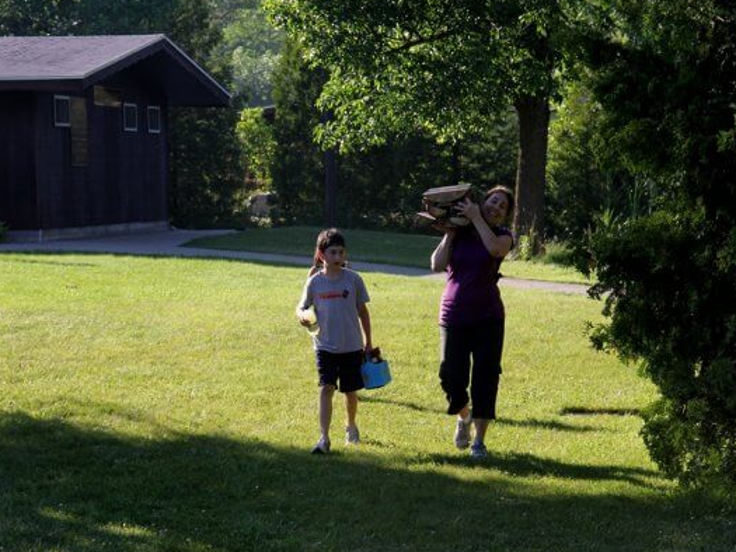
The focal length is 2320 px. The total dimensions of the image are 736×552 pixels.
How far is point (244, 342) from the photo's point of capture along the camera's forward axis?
2301cm

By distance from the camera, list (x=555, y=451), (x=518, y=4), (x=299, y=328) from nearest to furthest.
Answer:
1. (x=555, y=451)
2. (x=299, y=328)
3. (x=518, y=4)

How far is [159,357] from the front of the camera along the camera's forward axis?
21.1 metres

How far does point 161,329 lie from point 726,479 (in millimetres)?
12806

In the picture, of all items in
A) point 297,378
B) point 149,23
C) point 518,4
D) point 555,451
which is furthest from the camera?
point 149,23

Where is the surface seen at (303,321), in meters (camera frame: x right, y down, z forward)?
(-0.41, 0.29, 14.66)

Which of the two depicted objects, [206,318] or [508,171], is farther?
[508,171]

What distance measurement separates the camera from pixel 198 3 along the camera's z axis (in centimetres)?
7653

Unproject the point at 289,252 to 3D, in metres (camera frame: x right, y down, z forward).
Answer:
(-1.54, -0.45, 45.67)

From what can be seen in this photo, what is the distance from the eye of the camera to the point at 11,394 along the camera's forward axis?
17.3 m

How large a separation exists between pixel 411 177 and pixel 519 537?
54.3 meters

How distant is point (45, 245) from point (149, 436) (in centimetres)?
2855

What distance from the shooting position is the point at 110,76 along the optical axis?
157 feet

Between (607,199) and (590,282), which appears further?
(607,199)

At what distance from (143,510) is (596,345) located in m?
2.71

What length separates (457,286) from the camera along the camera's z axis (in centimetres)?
1425

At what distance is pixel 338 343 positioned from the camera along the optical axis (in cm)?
1467

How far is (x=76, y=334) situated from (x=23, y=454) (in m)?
9.69

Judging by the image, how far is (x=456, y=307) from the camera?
1426 cm

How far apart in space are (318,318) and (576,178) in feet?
132

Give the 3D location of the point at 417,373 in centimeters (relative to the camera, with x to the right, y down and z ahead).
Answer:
(43, 86, 2040)

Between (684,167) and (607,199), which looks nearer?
(684,167)

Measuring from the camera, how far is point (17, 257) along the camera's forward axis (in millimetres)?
38373
